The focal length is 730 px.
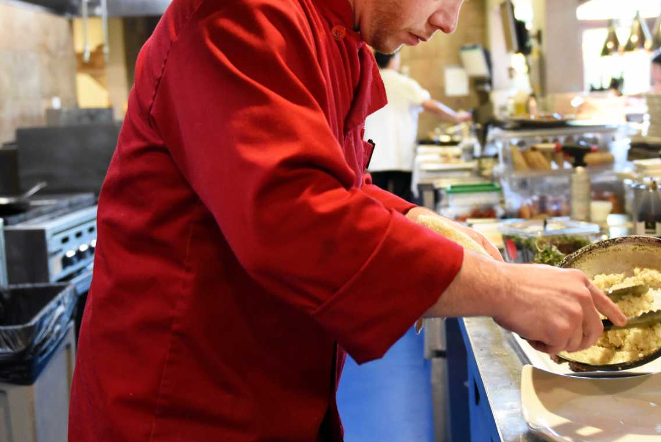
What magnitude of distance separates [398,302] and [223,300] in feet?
0.97

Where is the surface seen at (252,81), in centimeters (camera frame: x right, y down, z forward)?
(-10, -17, 91)

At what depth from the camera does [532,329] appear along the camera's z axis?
1.01 metres

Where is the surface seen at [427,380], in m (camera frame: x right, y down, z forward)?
(0.55, 0.90, 4.20)

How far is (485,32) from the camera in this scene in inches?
404

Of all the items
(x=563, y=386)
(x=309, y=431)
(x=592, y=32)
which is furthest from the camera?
(x=592, y=32)

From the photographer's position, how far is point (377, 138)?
5961mm

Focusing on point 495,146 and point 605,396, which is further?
point 495,146

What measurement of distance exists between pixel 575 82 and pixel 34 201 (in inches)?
177

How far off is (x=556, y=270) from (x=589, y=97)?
18.6ft

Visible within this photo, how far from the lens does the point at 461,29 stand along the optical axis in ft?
33.7

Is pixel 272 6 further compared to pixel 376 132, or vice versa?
pixel 376 132

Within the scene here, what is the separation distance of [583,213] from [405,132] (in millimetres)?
2888

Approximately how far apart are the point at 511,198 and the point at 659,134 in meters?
0.83

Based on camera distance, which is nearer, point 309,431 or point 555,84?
point 309,431

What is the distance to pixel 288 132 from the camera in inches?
35.2

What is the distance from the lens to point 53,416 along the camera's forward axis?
2.66 meters

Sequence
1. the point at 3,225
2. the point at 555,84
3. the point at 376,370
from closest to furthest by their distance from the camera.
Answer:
1. the point at 3,225
2. the point at 376,370
3. the point at 555,84

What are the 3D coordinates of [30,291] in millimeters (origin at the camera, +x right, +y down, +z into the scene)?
(-1177, 269, 2980)

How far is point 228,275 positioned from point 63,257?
10.1 ft

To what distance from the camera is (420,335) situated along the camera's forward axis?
5.04 meters

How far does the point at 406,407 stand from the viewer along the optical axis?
3.83 m

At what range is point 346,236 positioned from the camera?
2.91ft
